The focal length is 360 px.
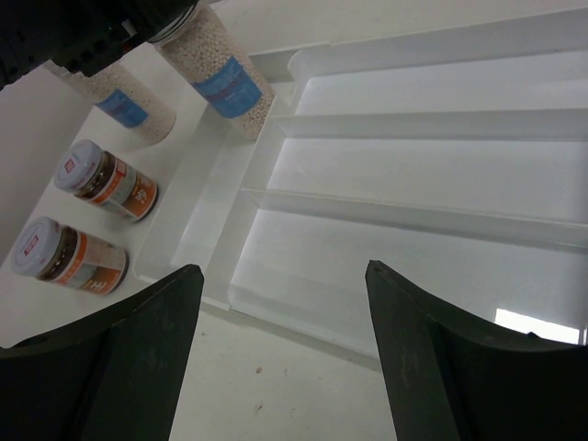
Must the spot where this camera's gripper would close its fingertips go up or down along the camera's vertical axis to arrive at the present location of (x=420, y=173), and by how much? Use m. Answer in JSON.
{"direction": "up", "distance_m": 0.060}

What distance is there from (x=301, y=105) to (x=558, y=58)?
0.735ft

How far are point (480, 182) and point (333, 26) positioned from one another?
272 millimetres

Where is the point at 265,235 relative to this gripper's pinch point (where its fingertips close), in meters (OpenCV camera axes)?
(-0.023, -0.008, 0.187)

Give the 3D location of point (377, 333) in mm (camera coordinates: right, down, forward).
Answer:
(30, 40, 132)

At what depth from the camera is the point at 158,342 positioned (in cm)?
10.3

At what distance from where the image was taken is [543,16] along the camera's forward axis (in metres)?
0.258

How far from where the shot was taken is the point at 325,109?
1.198 ft

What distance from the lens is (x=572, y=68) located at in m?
0.266

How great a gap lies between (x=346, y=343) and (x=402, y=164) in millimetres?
150

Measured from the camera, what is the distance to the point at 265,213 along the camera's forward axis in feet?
1.140

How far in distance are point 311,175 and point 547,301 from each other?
0.679 feet

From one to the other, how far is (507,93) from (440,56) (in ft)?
0.224

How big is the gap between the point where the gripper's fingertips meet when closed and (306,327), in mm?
147

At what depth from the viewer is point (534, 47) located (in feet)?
0.917

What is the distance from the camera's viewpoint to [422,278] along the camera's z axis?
0.256 m

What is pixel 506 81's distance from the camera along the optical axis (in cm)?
28.6

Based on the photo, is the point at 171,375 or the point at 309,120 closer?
the point at 171,375

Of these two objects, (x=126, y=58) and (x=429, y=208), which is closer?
(x=429, y=208)

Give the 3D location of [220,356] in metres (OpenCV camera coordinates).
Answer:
(-0.064, 0.114, 0.311)

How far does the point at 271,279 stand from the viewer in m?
0.314

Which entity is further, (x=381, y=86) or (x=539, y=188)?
(x=381, y=86)

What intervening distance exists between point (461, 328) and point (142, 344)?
7.7cm

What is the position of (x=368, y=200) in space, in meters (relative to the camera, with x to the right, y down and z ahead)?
(0.060, -0.019, 0.297)

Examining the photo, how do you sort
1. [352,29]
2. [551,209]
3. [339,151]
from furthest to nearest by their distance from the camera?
[352,29], [339,151], [551,209]

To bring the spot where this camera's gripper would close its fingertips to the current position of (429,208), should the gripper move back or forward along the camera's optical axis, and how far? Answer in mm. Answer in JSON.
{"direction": "forward", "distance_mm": 99}

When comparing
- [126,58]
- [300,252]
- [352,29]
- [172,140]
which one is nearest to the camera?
[300,252]
